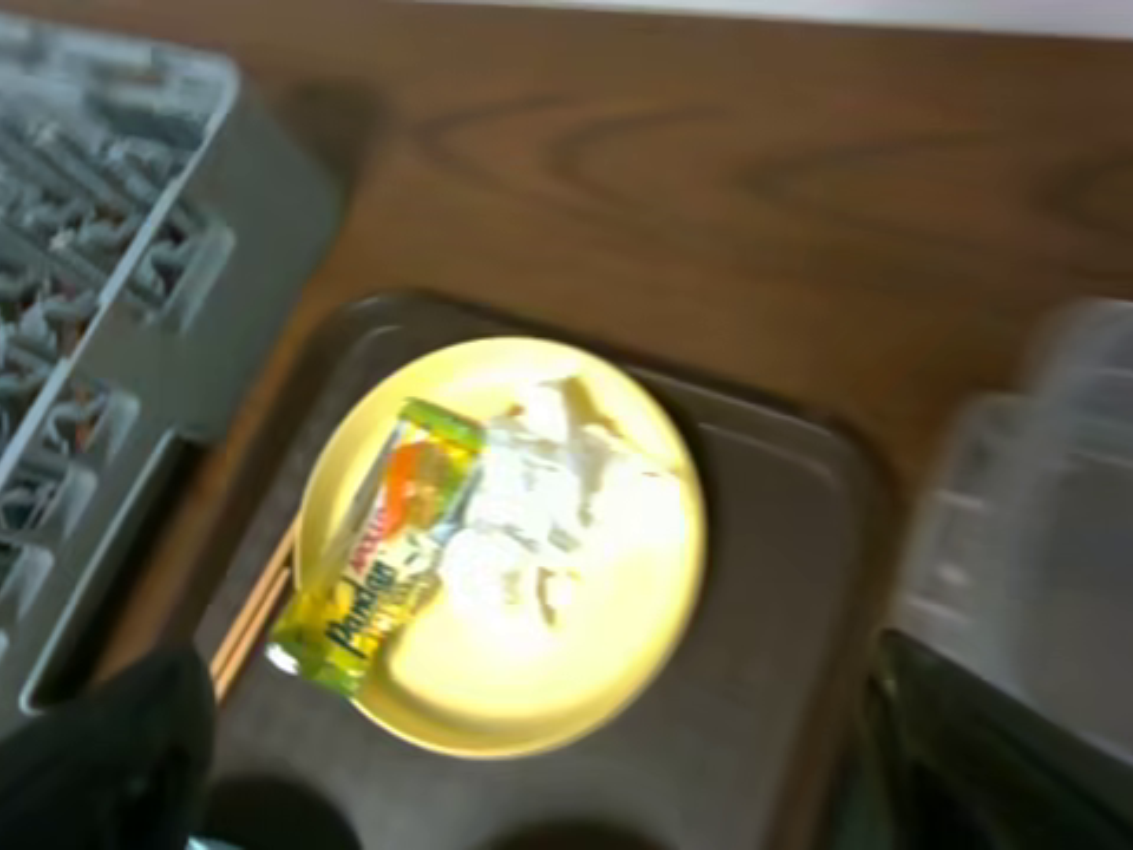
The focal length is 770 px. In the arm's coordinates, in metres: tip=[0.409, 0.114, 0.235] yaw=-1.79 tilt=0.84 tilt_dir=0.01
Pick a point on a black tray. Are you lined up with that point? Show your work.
Black tray: pixel (699, 775)
Spot straight below the gripper: (675, 723)
Error right in the picture ≈ 0.008 m
Error up in the picture ≈ -0.020 m
Picture right, in the arm's axes = (cos(yaw), sin(yaw)) = (cos(-1.79), sin(-1.79)) = (-0.217, -0.976)
Picture up, in the arm's axes = (-sin(yaw), cos(yaw)) = (0.976, -0.217)
Move = error right × picture right + error up × picture up = 0.008 × (-0.217, -0.976) + (-0.020) × (0.976, -0.217) = (-0.021, -0.003) m
Target = tip + move = (0.409, 0.114) + (-0.021, -0.003) = (0.388, 0.111) m
Distance to move = √((-0.021)² + (-0.003)²) = 0.021 m
Lined up (within 0.02 m)? 0.021 ≥ 0.02, so no
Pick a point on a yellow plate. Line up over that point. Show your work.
Yellow plate: pixel (477, 697)
Spot straight below the gripper: (675, 723)
Error right in the picture ≈ -0.083 m
Error up in the picture ≈ 0.010 m
Picture right, in the arm's axes = (cos(yaw), sin(yaw)) = (cos(-1.79), sin(-1.79)) = (-0.217, -0.976)
Picture up, in the arm's axes = (-sin(yaw), cos(yaw)) = (0.976, -0.217)
Move = error right × picture right + error up × picture up = -0.083 × (-0.217, -0.976) + 0.010 × (0.976, -0.217) = (0.028, 0.079) m
Target = tip + move = (0.409, 0.114) + (0.028, 0.079) = (0.437, 0.193) m
Distance to move = √(0.028² + 0.079²) = 0.084 m
Lined up before moving (within 0.02 m)? 0.084 ≥ 0.02, so no
